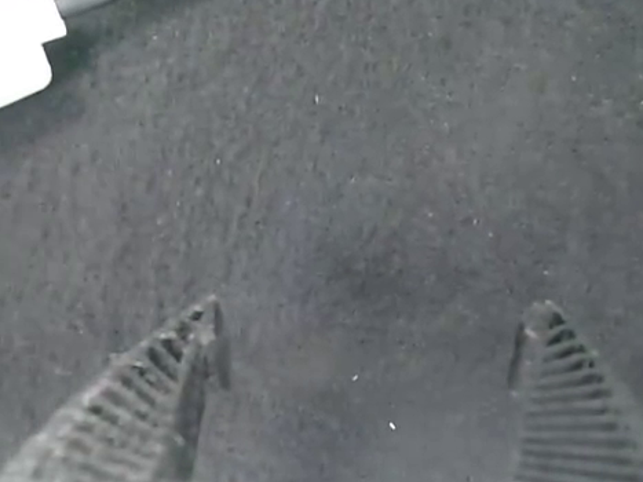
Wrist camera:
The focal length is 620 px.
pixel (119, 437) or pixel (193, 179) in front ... pixel (119, 437)
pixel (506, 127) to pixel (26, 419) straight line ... 14.3 cm
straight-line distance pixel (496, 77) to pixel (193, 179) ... 8.2 cm
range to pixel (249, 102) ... 15.8 cm
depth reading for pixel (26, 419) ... 15.4 cm
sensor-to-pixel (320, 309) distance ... 16.1 cm
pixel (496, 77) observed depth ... 16.4 cm
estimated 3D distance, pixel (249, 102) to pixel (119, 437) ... 9.5 cm
